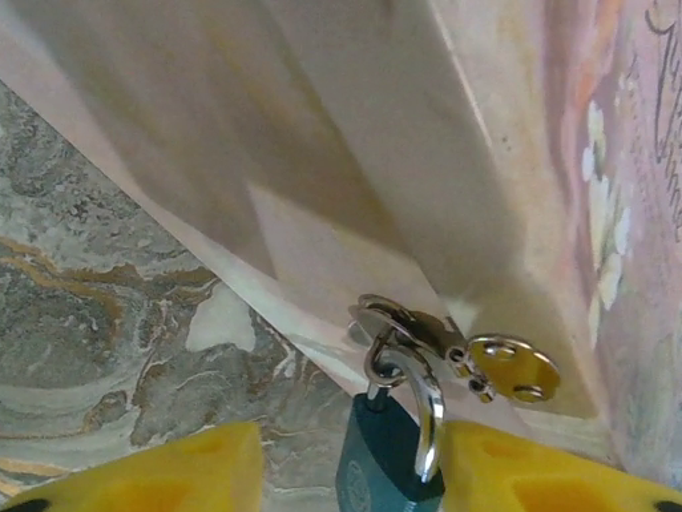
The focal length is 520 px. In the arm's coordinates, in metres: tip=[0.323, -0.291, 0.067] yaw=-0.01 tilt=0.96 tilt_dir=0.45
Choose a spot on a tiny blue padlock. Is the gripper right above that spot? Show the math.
Tiny blue padlock: pixel (391, 488)
Spot straight below the gripper: (184, 390)
Offset right in the image ≈ 0.002 m
Offset up in the image ≈ -0.006 m
Image right, in the arm's axes = (cos(yaw), sin(yaw)) = (cos(-0.01), sin(-0.01)) = (1.000, -0.010)
Image up, in the arm's axes = (-sin(yaw), cos(yaw)) = (0.010, 1.000)
Move = offset right × image right + offset up × image up = 0.002 × (1.000, -0.010) + (-0.006) × (0.010, 1.000) = (0.002, -0.006) m
Goal = tip + move = (0.323, -0.291) + (0.002, -0.006) = (0.325, -0.297) m
Distance to move = √(0.002² + (-0.006)²) = 0.006 m
Lined up (within 0.02 m)? 0.006 < 0.02, so yes
